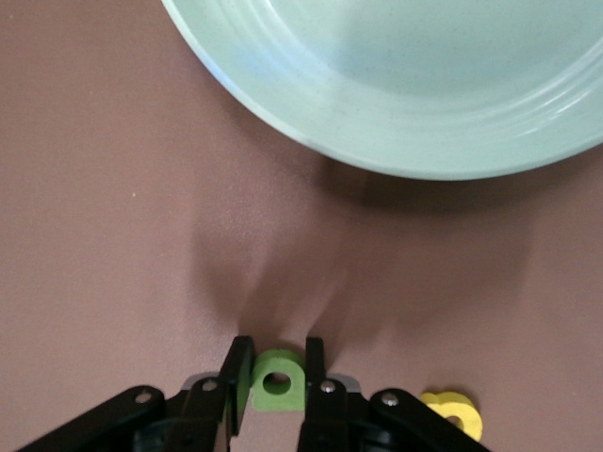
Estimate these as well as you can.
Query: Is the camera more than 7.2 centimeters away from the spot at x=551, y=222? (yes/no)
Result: yes
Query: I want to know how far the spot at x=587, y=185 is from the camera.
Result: 13.7 centimeters
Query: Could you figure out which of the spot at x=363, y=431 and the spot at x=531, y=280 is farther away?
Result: the spot at x=531, y=280
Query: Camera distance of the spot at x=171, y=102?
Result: 14.3 centimeters
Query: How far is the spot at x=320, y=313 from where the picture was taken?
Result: 15.4 centimeters
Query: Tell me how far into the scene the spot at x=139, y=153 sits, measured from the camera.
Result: 14.7 centimeters
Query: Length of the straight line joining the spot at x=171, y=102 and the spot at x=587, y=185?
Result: 16.4 centimeters
